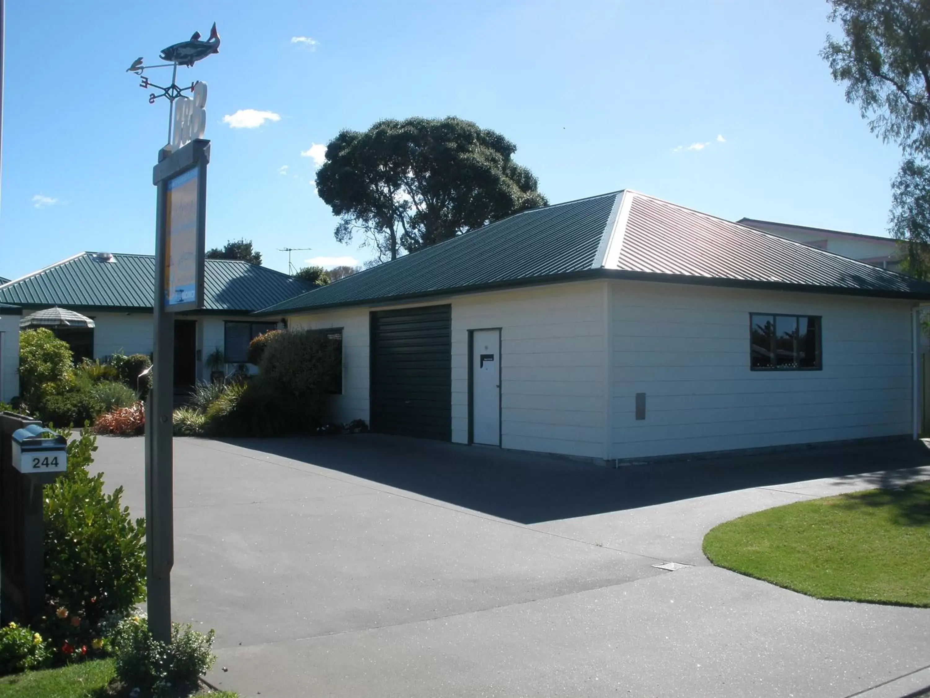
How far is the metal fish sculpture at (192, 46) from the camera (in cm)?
523.8
